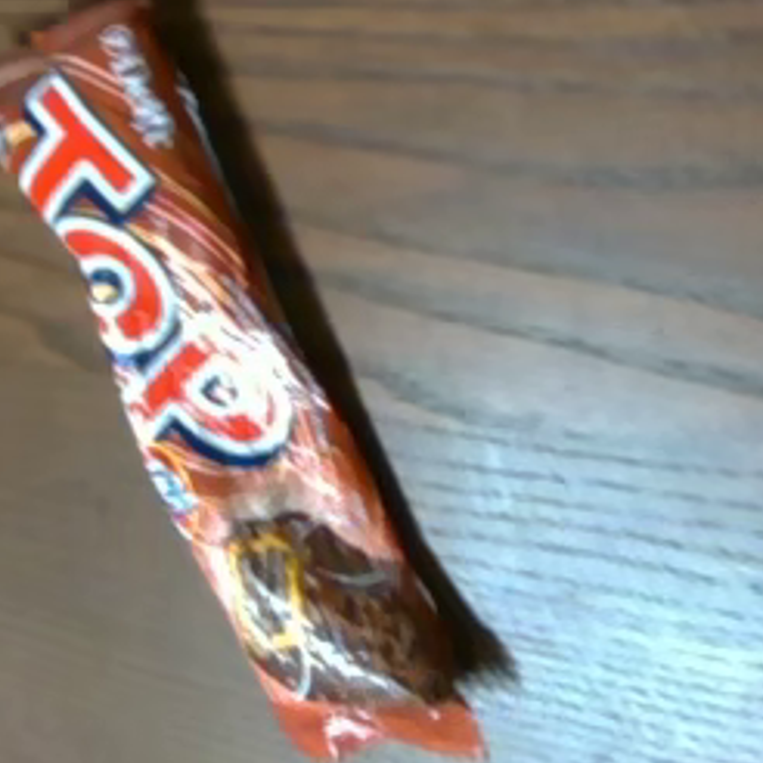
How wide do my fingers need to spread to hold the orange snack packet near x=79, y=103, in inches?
1.6in.

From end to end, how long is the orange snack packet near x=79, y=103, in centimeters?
16.7cm.

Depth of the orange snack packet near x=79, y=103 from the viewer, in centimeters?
20.0cm.

